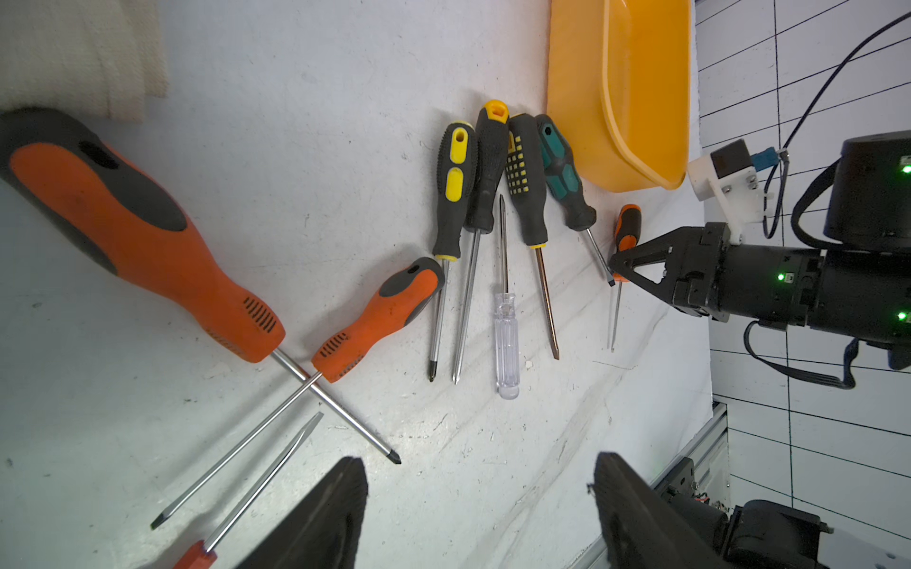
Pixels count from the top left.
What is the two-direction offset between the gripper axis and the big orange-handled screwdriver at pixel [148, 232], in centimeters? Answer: 10.9 cm to the left; 5.4 cm up.
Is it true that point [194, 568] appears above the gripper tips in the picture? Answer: No.
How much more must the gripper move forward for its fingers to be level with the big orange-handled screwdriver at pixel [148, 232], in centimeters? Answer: 4.2 cm.
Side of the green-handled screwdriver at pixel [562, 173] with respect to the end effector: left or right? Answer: Right.
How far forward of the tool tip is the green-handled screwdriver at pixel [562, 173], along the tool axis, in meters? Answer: 0.211 m.
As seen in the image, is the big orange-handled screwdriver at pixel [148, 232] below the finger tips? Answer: No.
